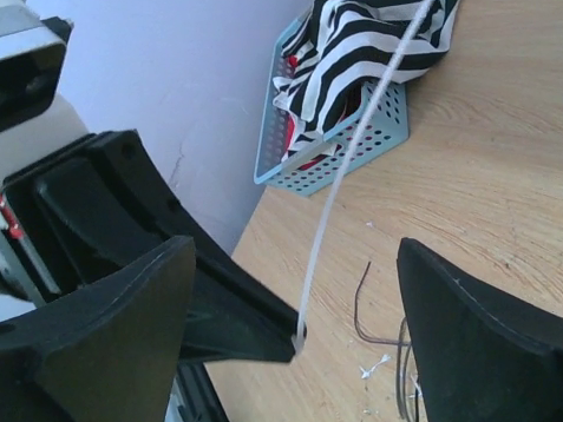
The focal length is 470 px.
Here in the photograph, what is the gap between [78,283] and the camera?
194 millimetres

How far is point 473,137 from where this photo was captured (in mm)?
435

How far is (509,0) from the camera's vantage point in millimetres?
460

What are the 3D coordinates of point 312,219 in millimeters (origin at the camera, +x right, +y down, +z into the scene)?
(43, 11, 621)

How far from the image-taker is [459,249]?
40.3cm

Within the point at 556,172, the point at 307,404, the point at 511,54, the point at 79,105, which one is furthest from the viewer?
the point at 79,105

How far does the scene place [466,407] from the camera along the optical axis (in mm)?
81

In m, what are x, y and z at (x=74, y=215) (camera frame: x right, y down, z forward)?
(-0.079, 0.001, 0.181)

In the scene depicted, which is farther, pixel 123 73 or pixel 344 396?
pixel 123 73

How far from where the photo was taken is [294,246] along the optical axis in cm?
63.2

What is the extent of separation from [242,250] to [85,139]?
1.840 ft

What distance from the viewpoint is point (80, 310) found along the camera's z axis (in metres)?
0.087

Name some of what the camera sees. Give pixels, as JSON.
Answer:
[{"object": "zip tie", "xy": [336, 185]}]

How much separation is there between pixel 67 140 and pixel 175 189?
0.573m

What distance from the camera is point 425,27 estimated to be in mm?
538

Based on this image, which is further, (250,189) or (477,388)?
(250,189)

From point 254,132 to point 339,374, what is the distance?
0.460m

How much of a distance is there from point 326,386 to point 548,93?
0.355 metres
